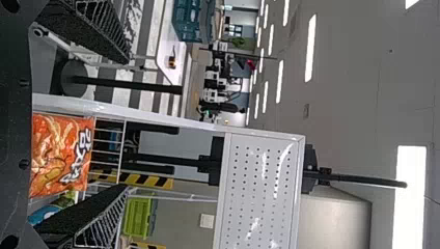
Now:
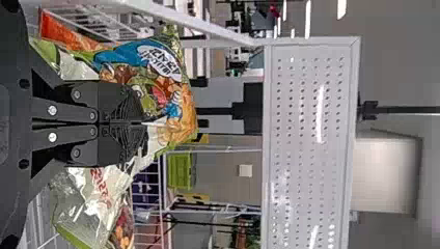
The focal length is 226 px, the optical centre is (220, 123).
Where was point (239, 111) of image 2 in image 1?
[204, 165]
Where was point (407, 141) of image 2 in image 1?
[359, 204]
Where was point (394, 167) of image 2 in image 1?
[348, 228]
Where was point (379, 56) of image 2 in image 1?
[337, 121]
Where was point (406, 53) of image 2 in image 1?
[358, 122]
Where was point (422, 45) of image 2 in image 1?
[370, 118]
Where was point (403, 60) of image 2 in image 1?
[356, 128]
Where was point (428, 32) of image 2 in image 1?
[374, 108]
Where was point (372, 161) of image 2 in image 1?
[328, 221]
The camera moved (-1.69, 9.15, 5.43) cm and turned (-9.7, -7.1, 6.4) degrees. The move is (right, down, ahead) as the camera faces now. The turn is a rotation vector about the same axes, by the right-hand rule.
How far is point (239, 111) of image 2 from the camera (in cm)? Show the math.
Match in image 1: (204, 165)
Lens distortion: small
With the camera's turn undone = (204, 165) rotated by (9.7, 7.1, -6.4) degrees = (235, 126)
Disparity in y = 126 - 111 = 15 px
Pixels from centre = 126 - 123 = 3 px
Depth = (focal length * move down - pixels from centre * move ahead) / disparity = (226 * 9.15 - 3 * 5.43) / 15 = (2067.9 - 16.29) / 15 = 2051.61 / 15 = 136.8 cm
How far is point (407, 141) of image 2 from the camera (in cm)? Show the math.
Match in image 1: (359, 204)
Lens distortion: small
With the camera's turn undone = (359, 204) rotated by (9.7, 7.1, -6.4) degrees = (401, 150)
Disparity in y = 150 - 141 = 9 px, too small to triangulate
Estimated depth: about 194.4 cm
